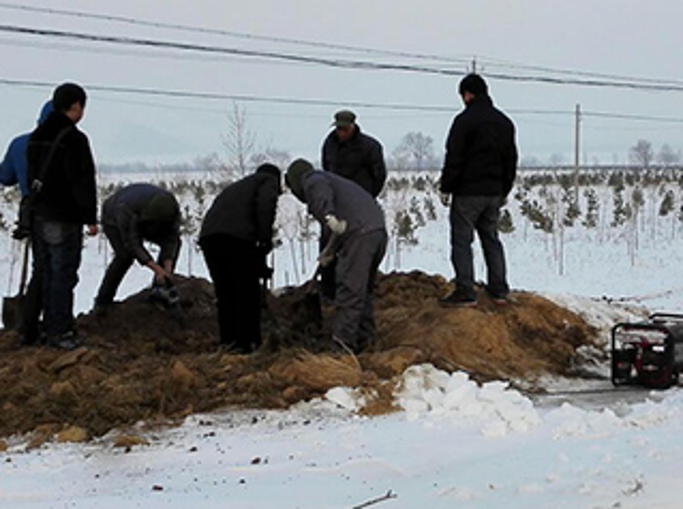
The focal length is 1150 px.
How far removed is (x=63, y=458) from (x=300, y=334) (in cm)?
388

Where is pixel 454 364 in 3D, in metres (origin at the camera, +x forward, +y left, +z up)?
(8.96, -0.88, -0.85)

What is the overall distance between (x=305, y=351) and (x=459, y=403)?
156 centimetres

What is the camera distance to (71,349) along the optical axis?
28.2 ft

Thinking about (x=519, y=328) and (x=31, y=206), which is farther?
(x=519, y=328)

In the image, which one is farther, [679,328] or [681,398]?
[679,328]

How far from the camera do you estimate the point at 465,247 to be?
9915mm

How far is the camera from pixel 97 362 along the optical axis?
8381mm

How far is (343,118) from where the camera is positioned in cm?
1032

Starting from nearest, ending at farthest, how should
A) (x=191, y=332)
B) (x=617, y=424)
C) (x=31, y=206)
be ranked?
(x=617, y=424) → (x=31, y=206) → (x=191, y=332)

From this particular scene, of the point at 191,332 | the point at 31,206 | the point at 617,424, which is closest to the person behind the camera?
the point at 617,424

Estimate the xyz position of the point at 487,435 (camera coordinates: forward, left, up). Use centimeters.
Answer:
(694, -87, -108)

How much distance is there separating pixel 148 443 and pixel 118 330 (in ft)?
10.6

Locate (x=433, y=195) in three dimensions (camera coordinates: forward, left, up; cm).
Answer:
(4750, -382, 244)

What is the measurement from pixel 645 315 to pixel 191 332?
16.2 feet

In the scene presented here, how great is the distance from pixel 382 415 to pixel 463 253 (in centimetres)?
270

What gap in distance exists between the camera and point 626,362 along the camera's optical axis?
9271 millimetres

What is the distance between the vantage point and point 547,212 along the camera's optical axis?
38.3 meters

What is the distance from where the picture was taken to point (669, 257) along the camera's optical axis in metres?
27.5

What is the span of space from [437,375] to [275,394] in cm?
115

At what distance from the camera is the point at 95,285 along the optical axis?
23.1 m

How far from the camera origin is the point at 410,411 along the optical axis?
24.6 feet
